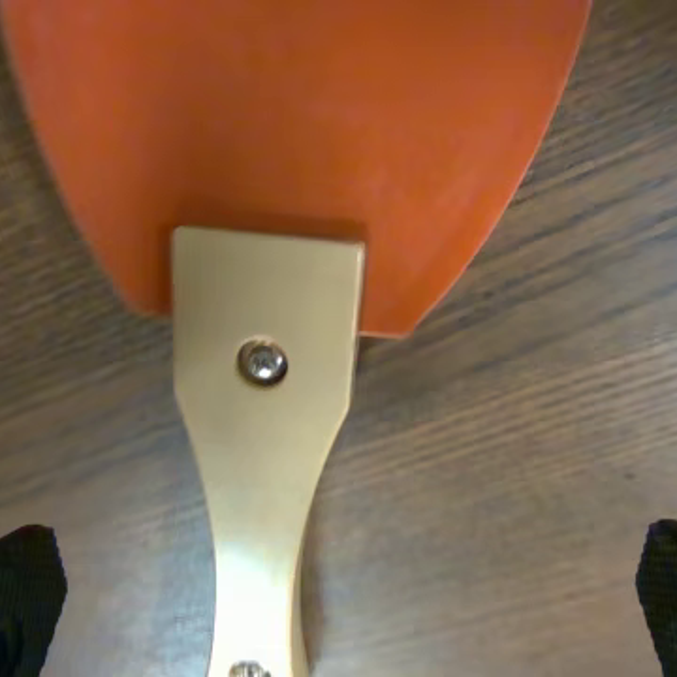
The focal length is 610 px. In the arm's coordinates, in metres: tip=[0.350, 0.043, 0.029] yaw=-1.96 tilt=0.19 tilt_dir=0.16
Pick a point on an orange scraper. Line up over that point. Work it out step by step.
Orange scraper: pixel (288, 140)
Spot straight below the gripper: (368, 441)
Offset right in the picture ≈ -0.013 m
Offset up in the picture ≈ 0.062 m
Picture right, in the arm's axes = (cos(yaw), sin(yaw)) = (cos(-1.96), sin(-1.96)) = (-0.379, -0.925)
Picture up, in the arm's axes = (-sin(yaw), cos(yaw)) = (0.925, -0.379)
Move = offset right · picture right + offset up · picture up = -0.013 · (-0.379, -0.925) + 0.062 · (0.925, -0.379) = (0.062, -0.011) m
Target = tip + move = (0.350, 0.043) + (0.062, -0.011) = (0.412, 0.032) m
Distance to move = √(0.062² + (-0.011)²) = 0.063 m
Lined up before moving (within 0.02 m)? 0.063 ≥ 0.02, so no
